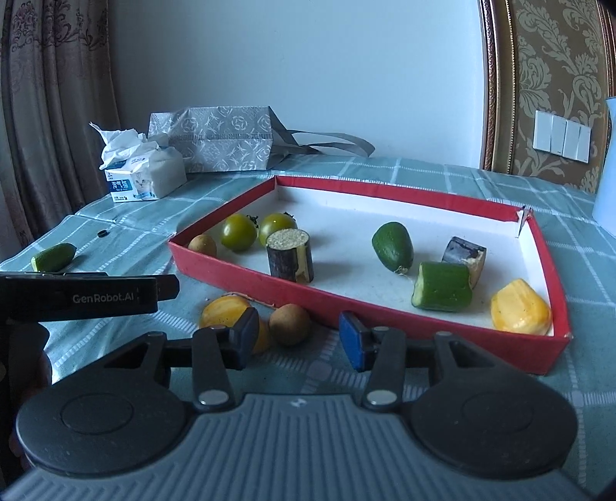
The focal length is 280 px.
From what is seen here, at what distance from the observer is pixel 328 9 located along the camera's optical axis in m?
0.535

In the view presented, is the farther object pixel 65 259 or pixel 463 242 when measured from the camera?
pixel 65 259

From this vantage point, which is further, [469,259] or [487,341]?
[469,259]

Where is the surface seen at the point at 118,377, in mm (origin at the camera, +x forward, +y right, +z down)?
(56, -45, 33)

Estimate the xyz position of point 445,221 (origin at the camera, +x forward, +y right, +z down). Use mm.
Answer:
(281, 160, -27)

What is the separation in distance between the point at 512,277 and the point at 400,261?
0.363 feet

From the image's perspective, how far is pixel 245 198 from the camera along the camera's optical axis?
1.063ft

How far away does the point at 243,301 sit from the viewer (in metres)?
0.179

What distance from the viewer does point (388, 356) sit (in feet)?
0.243

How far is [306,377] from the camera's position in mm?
154

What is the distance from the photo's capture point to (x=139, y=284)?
5.41 inches

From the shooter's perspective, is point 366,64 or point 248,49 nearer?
point 366,64

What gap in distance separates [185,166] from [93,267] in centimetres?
29.6

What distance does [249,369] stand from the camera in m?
0.160

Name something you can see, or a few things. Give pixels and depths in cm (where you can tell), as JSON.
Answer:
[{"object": "yellow fruit", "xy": [225, 314], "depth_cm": 17.0}, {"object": "red box", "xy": [370, 308], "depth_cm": 15.2}, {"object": "brown round fruit", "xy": [290, 324], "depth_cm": 16.6}, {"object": "pale blue kettle", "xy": [606, 166]}]

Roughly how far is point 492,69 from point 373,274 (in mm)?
535

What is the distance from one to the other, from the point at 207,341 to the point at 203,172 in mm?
485

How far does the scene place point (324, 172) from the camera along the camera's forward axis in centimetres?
46.6
